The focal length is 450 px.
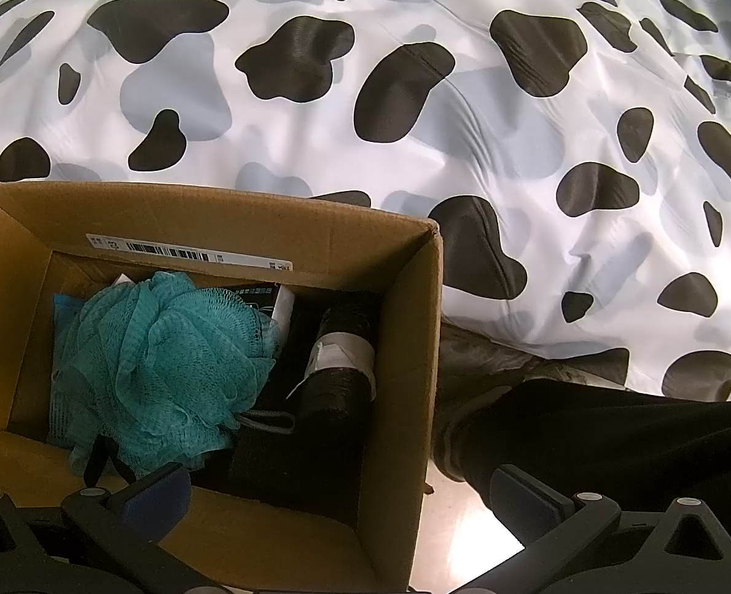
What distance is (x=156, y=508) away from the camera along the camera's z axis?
3.66 inches

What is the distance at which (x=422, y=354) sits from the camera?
0.619 ft

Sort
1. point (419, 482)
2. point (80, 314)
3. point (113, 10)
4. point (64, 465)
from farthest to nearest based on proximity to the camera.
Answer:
point (113, 10) > point (80, 314) > point (64, 465) > point (419, 482)

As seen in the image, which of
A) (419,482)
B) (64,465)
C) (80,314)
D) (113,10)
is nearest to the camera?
(419,482)

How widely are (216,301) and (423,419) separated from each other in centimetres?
13.6

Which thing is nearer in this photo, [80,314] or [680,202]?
[80,314]

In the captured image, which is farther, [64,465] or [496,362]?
[496,362]

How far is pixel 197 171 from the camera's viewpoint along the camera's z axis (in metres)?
0.245

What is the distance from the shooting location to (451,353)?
32.1 centimetres

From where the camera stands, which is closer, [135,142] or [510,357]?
[135,142]

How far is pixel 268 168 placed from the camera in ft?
0.805

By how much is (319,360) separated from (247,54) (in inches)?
7.47

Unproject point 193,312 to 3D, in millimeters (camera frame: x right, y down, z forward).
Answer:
(-91, 7, 233)

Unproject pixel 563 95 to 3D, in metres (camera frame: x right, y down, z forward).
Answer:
(0.123, -0.129, 0.250)

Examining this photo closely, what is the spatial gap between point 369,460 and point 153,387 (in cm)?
11.7

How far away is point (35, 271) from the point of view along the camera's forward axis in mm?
251

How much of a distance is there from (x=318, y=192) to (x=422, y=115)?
0.244ft

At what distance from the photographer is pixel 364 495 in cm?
22.5

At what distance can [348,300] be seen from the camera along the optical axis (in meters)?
0.271

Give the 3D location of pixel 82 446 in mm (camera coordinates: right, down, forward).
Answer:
(-151, 76, 201)

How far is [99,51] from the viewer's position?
0.787 feet

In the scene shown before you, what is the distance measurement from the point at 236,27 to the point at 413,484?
28.5 centimetres

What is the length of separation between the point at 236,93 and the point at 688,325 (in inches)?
13.07
